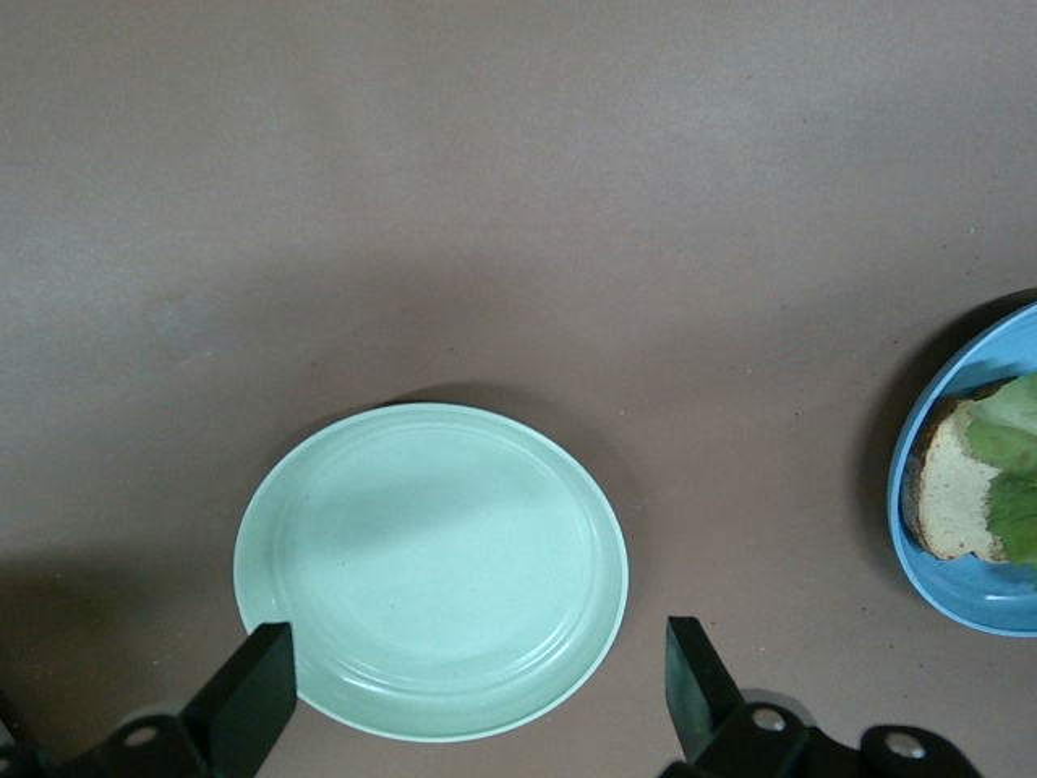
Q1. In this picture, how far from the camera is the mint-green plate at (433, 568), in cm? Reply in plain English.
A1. The camera is separated from the mint-green plate at (433, 568) by 34.0 centimeters.

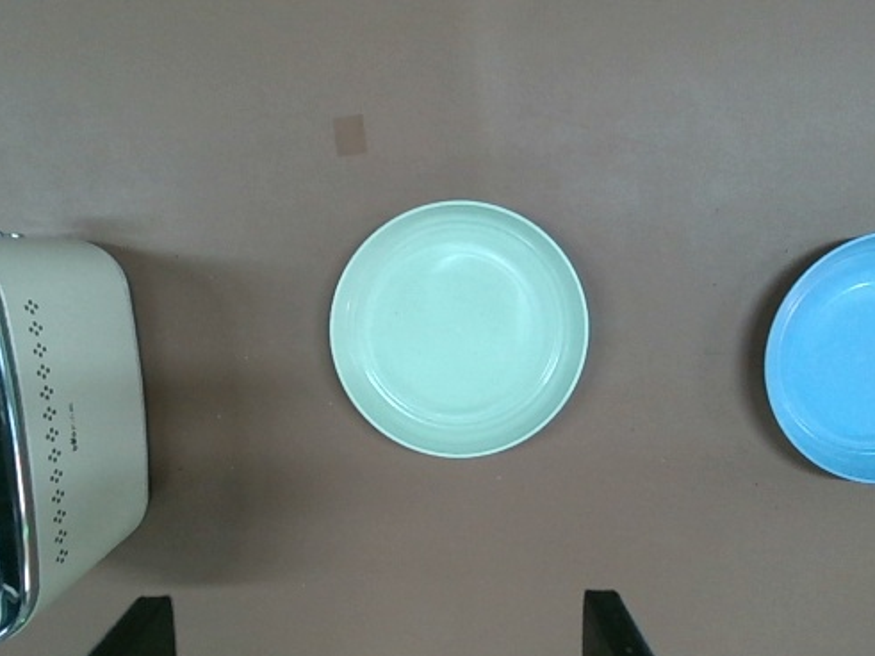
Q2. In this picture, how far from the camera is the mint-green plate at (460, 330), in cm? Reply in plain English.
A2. The camera is separated from the mint-green plate at (460, 330) by 55.2 centimeters.

